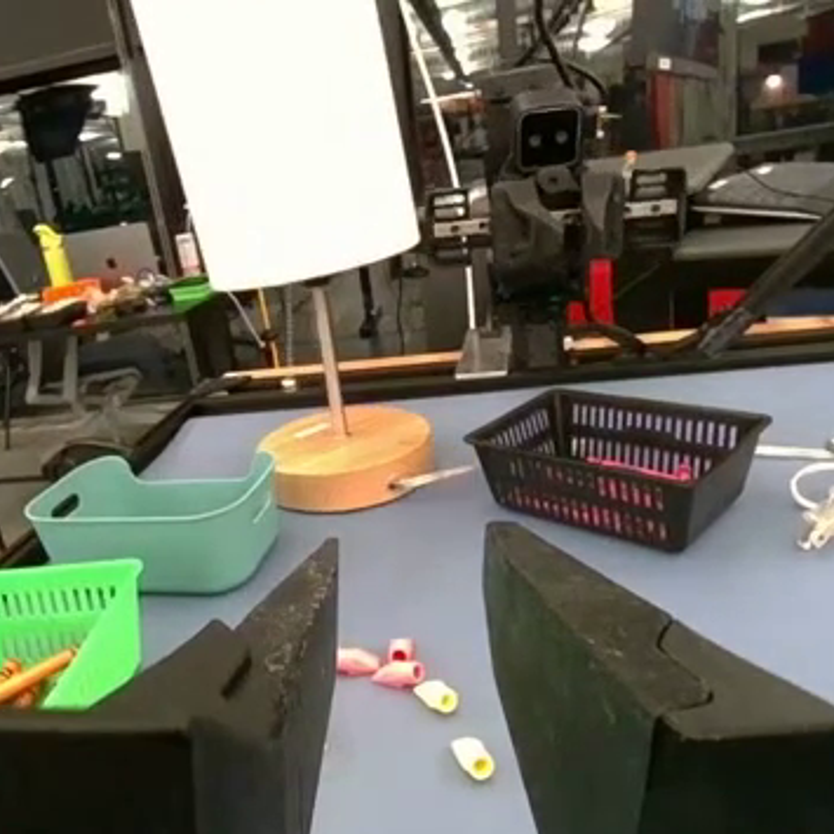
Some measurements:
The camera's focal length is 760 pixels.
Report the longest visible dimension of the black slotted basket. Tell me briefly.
Roughly 6.2 inches at its longest.

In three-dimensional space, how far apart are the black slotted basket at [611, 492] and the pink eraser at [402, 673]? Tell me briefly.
Around 6.7 inches.

